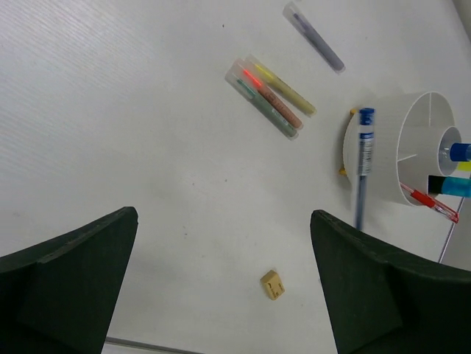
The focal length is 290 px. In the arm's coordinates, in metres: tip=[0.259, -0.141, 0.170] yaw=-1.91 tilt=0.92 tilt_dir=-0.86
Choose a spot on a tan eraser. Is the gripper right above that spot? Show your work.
Tan eraser: pixel (270, 280)
Where the gripper would land: (139, 182)
Offset right in the picture: about 0.157 m
Offset up in the picture: about -0.135 m
Picture right, in the arm's axes = (cos(yaw), sin(yaw)) = (cos(-1.91), sin(-1.91)) = (-0.333, -0.943)
Picture up, in the arm's axes = (-sin(yaw), cos(yaw)) = (0.943, -0.333)
Move = offset right * picture right + offset up * picture up = 0.157 * (-0.333, -0.943) + (-0.135) * (0.943, -0.333) = (-0.180, -0.103) m
New position = tip + move = (0.259, -0.141) + (-0.180, -0.103) = (0.079, -0.244) m
Distance to move = sqrt((-0.180)^2 + (-0.103)^2) = 0.207 m
Lined up (within 0.02 m)? 0.207 >= 0.02, so no
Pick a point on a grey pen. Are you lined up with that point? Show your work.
Grey pen: pixel (291, 12)
Where the gripper would land: (139, 182)
Offset right in the picture: about 0.182 m
Offset up in the picture: about 0.194 m
Picture right, in the arm's axes = (cos(yaw), sin(yaw)) = (cos(-1.91), sin(-1.91)) = (-0.333, -0.943)
Picture up, in the arm's axes = (-sin(yaw), cos(yaw)) = (0.943, -0.333)
Move = offset right * picture right + offset up * picture up = 0.182 * (-0.333, -0.943) + 0.194 * (0.943, -0.333) = (0.122, -0.236) m
New position = tip + move = (0.259, -0.141) + (0.122, -0.236) = (0.381, -0.377) m
Distance to move = sqrt(0.122^2 + (-0.236)^2) = 0.266 m
Lined up (within 0.02 m)? 0.266 >= 0.02, so no
